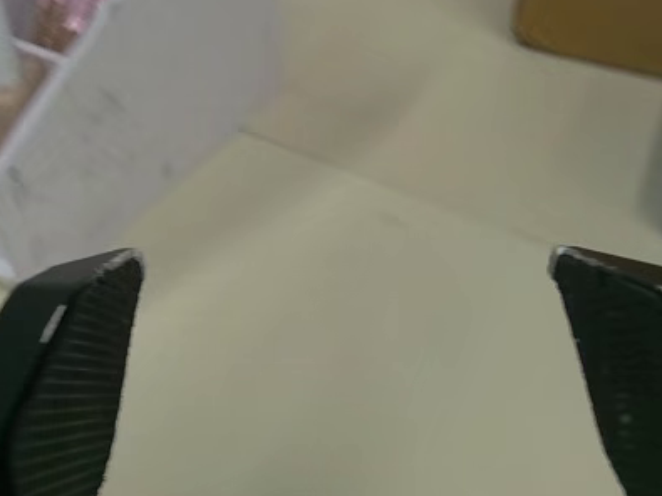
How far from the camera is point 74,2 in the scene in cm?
31.6

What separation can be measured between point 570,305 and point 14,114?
22.3 cm

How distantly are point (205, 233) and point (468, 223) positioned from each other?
122 millimetres

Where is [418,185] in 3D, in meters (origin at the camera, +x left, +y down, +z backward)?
(-0.043, -0.032, -0.332)

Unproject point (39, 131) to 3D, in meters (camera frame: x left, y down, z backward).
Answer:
(0.106, -0.043, -0.232)

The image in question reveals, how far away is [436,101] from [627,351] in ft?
1.049

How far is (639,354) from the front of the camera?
0.082 meters

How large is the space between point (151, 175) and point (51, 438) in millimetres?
250

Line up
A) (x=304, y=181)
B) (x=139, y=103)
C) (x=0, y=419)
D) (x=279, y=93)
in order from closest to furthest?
(x=0, y=419), (x=139, y=103), (x=304, y=181), (x=279, y=93)

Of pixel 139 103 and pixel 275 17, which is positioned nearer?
pixel 139 103

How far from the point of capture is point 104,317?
8.3cm

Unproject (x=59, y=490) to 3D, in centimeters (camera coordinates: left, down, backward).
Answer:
(2.8, 2.5, -6.8)

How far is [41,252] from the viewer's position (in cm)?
25.8

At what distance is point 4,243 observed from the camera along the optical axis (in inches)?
9.75

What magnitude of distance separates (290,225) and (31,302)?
237mm

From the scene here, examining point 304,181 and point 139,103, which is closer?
point 139,103

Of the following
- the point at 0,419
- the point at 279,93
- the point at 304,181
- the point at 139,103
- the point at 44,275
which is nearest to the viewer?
the point at 0,419

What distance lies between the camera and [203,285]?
275mm

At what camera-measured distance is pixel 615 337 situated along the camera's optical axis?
3.44 inches

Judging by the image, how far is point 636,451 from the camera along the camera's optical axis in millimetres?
83

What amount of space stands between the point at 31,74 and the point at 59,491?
0.220 metres

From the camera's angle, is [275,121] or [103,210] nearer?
[103,210]

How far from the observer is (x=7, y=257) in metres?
0.253
